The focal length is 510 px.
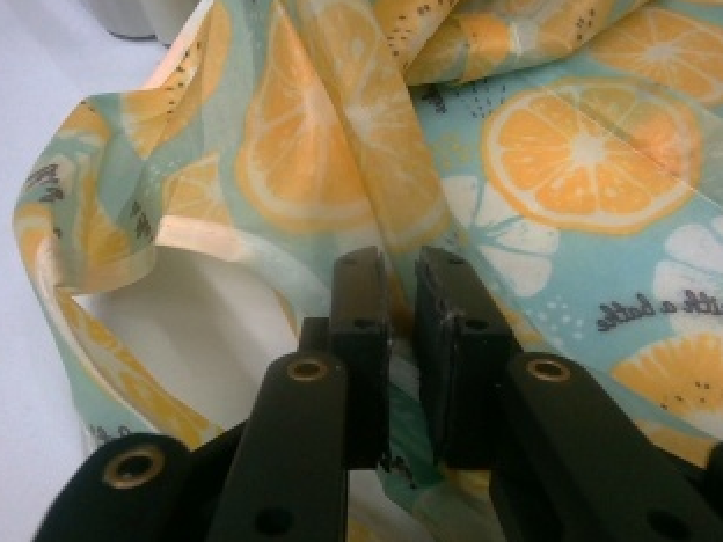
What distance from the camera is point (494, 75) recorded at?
148mm

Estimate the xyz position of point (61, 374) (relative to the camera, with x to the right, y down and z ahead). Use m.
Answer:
(-0.069, 0.024, 0.113)

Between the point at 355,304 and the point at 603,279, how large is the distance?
0.067m

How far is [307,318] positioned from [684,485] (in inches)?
2.14

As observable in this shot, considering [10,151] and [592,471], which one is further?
[10,151]

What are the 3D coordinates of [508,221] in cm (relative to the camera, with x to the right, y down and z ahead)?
(3.6, -1.2, 12.5)

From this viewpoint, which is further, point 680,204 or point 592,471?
point 680,204

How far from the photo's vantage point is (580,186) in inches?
5.03

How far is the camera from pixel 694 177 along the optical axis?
125 mm

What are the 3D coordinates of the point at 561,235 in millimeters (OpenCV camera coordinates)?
(48, -9, 121)

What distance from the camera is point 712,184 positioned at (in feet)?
0.402

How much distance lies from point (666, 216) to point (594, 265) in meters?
0.023

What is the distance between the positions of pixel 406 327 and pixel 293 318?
27mm

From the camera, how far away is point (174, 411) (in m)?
0.085

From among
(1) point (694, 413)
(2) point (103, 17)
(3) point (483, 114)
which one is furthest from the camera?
(2) point (103, 17)

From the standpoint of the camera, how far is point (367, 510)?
0.263 feet

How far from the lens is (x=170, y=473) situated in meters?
0.056

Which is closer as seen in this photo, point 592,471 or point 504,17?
point 592,471

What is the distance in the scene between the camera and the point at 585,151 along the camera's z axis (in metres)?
0.133

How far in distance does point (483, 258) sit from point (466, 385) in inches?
2.11

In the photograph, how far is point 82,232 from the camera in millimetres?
104

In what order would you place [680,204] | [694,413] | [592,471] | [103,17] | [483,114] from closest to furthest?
[592,471]
[694,413]
[680,204]
[483,114]
[103,17]

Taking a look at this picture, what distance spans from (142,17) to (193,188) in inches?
4.28
